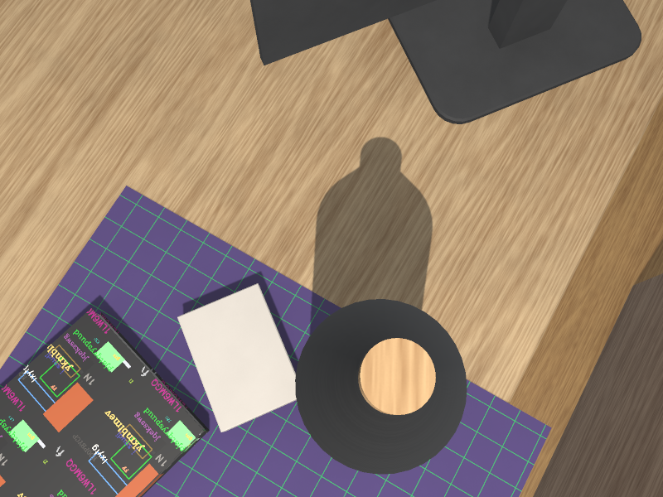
(1) Tell me the distance from the viewpoint to the box located at <239, 357>. I need it in mm.
Solution: about 544mm
(2) What's the distance to the surface at <115, 323> from the camera position (mm)?
Solution: about 576mm
(3) Range to the bottle located at <383, 383> (mm)?
Solution: about 262mm
(4) Say how far the box located at <239, 357> is from the bottle located at <383, 383>. I need it in mm.
Solution: about 301mm
(5) Say whether the surface at <174, 377> is located less than 1000mm from the camera that shot this. (yes/no)
Solution: yes
(6) how far apart the surface at <135, 478> and the surface at <115, 323>
I need it in mm.
Solution: about 133mm
